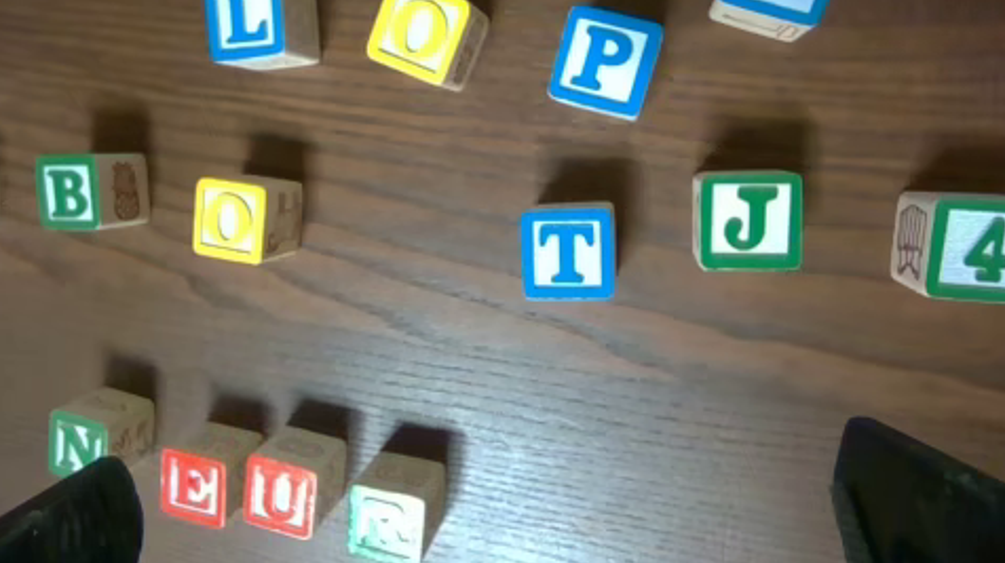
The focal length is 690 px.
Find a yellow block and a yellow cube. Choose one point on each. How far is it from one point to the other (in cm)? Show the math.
Yellow block: pixel (229, 201), depth ≈ 25.7 cm
Yellow cube: pixel (431, 30), depth ≈ 22.9 cm
Gap in the image plane ≈ 9.5 cm
Depth gap = 25.7 - 22.9 = 2.8 cm
Straight-line distance = √(gap in the image plane² + depth gap²) = √(9.5² + 2.8²) = 9.9 cm
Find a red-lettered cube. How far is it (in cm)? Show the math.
Location: (205, 462)
Opposite edges: (193, 521), (217, 425)
Size in pixels = √((217 - 193)² + (521 - 425)²) = 99 px
Real size ≈ 4.0 cm
Distance from the camera = focal length × real size / size in pixels = 690 × 4.0 / 99 = 27.9 cm
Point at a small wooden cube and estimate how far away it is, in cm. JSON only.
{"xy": [102, 426], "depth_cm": 28.8}
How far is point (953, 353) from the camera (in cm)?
23.0
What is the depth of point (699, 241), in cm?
21.7
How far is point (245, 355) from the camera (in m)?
0.30
